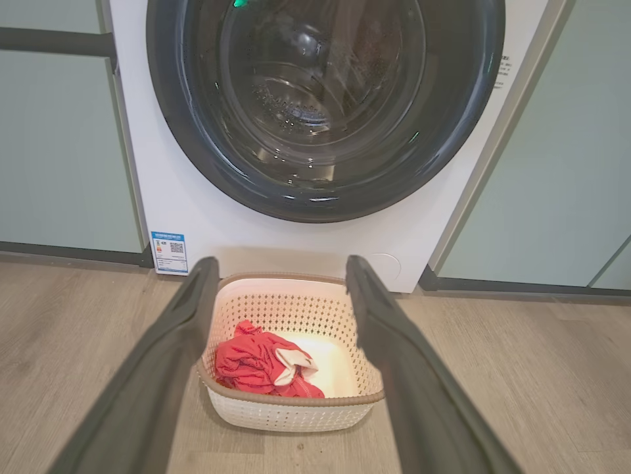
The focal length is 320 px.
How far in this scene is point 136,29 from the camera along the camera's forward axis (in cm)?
42.3

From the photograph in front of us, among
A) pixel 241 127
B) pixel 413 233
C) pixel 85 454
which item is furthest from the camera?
pixel 413 233

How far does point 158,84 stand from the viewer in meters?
0.445

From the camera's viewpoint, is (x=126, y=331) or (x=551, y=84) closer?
(x=551, y=84)

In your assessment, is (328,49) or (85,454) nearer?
(85,454)

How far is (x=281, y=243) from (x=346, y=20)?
1.351 feet

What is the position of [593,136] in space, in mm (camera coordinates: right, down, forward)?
(486, -175, 577)

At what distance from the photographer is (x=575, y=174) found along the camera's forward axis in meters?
0.625

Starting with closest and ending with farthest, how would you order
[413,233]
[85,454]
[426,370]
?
[85,454] < [426,370] < [413,233]

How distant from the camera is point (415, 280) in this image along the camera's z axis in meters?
0.774

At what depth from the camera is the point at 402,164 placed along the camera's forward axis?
54.5 cm

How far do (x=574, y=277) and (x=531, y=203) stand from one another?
30.9 cm

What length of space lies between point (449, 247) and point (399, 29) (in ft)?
1.468

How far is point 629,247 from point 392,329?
987 millimetres

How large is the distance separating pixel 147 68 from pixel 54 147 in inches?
9.32

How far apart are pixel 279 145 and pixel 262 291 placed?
272 mm

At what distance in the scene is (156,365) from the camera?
0.067m

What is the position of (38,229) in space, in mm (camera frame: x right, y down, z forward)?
(-580, -15, 627)

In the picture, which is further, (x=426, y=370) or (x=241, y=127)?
(x=241, y=127)

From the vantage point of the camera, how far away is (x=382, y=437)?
55.1cm

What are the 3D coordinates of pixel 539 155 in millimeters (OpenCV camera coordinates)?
(398, -146, 593)

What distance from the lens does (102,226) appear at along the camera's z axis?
630mm

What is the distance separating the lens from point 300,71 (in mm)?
498
